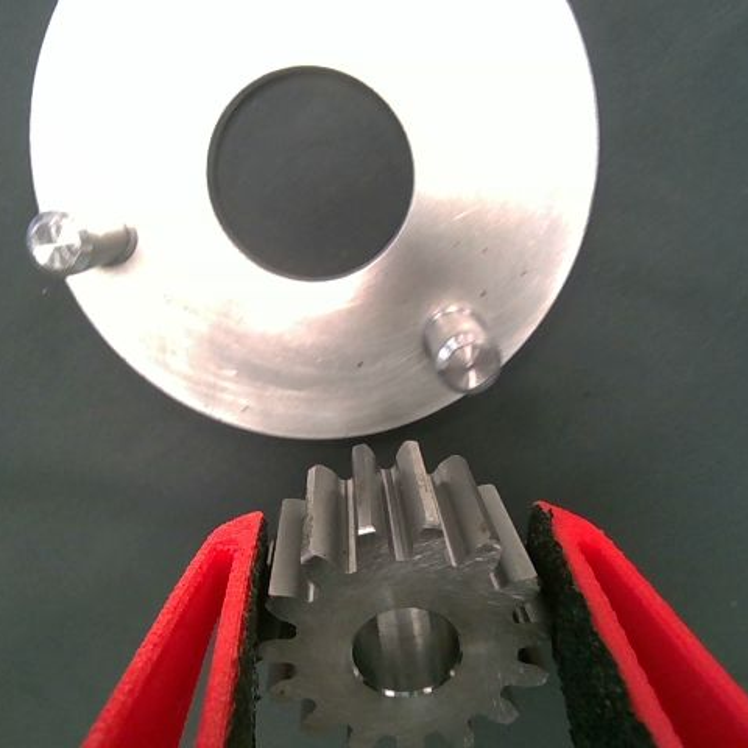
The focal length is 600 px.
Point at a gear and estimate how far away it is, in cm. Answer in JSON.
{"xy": [405, 583], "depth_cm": 8.0}
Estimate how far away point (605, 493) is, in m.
0.17
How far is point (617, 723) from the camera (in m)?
0.06
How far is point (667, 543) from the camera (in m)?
0.18
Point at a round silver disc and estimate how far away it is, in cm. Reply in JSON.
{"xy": [267, 351], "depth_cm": 16.0}
